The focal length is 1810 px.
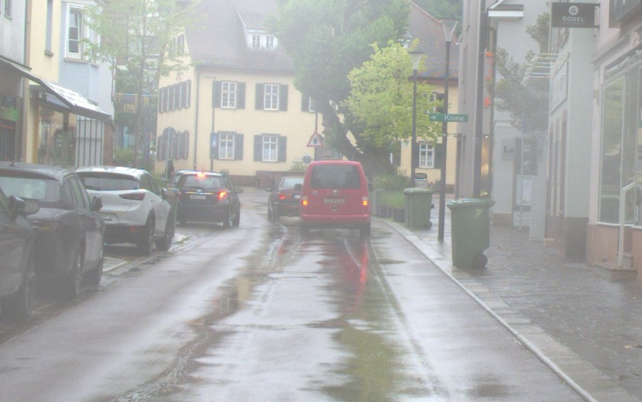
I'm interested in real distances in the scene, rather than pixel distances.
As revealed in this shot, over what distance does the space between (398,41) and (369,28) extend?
674cm

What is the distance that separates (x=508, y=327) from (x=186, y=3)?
913 inches

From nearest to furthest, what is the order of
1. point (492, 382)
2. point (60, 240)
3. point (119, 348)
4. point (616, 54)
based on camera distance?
1. point (492, 382)
2. point (119, 348)
3. point (60, 240)
4. point (616, 54)

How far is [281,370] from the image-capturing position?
1393 cm

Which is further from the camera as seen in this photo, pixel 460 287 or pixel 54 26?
pixel 54 26

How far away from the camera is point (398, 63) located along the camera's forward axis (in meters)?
63.3

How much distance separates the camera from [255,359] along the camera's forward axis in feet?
49.2

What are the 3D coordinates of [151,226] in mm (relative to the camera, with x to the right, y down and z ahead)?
(-2919, 431, 31215)

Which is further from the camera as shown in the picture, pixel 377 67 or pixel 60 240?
pixel 377 67

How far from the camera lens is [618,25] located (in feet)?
95.7

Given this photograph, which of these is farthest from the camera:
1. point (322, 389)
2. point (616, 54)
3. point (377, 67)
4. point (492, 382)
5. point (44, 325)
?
point (377, 67)

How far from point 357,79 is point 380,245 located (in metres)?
27.1

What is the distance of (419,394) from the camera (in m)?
12.4

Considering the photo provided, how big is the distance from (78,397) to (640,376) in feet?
13.4

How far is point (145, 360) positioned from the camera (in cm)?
1443

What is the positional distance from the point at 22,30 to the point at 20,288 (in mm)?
26768

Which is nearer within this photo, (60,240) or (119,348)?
(119,348)

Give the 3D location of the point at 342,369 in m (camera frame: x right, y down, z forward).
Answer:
(0.17, 1.26, 13.61)

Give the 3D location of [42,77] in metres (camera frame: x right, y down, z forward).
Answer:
(-7.08, -3.12, 46.16)

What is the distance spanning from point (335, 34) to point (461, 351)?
5481 cm

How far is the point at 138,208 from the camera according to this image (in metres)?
31.5

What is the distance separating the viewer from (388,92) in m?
62.3

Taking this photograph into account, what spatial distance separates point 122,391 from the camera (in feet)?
40.3
